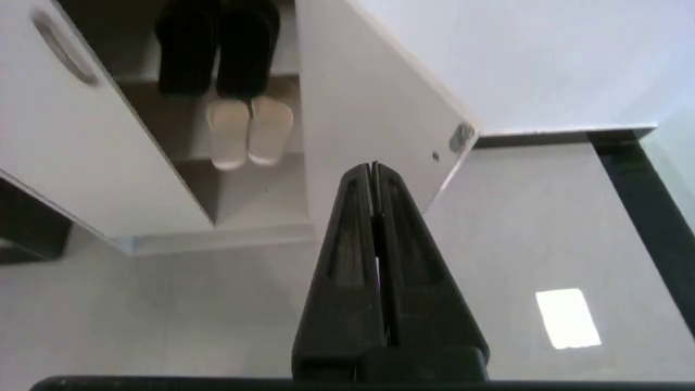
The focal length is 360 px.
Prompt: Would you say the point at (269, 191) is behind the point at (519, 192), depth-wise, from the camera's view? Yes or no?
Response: No.

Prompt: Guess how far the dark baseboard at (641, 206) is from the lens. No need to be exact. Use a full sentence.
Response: The picture puts the dark baseboard at (641, 206) at a depth of 47 inches.

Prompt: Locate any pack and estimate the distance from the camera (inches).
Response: I can't tell, because I don't see any pack.

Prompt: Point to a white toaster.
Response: The camera can't see the white toaster from here.

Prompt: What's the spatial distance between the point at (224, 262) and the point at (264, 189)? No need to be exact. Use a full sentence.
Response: The point at (224, 262) and the point at (264, 189) are 10 inches apart.

